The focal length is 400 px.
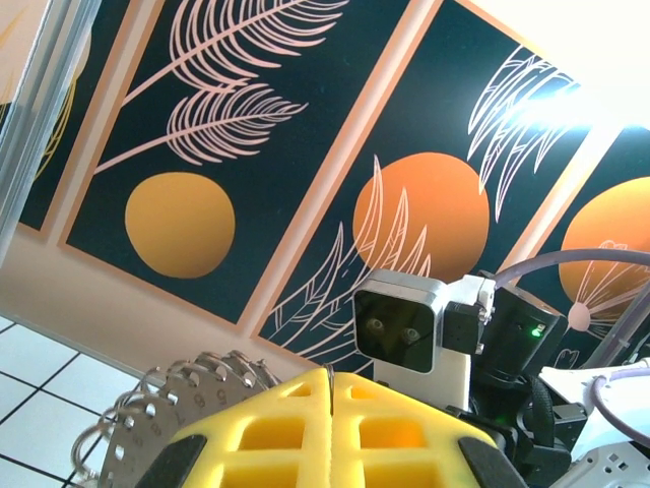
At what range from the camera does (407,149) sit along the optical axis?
24.82 inches

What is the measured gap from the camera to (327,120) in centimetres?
61.6

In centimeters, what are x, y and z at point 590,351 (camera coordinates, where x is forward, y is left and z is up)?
(73.1, -49.1, -19.3)

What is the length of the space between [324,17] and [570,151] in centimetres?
43.7

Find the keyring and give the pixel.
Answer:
[142, 437]

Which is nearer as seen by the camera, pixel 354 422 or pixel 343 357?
pixel 354 422

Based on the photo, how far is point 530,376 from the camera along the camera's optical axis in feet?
0.901

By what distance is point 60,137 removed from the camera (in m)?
0.611

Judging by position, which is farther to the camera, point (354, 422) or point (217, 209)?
point (217, 209)

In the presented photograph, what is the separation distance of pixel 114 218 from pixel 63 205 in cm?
8.1

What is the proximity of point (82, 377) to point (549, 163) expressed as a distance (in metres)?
0.779

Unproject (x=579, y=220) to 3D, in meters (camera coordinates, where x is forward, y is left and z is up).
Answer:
(0.667, -0.430, 0.044)

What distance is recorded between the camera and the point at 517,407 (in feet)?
0.889

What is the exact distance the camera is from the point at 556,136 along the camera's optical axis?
63.1 centimetres

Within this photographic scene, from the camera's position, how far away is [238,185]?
0.638 m

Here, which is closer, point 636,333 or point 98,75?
point 98,75

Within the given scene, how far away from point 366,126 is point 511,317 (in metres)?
0.439

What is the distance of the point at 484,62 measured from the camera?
0.599 meters
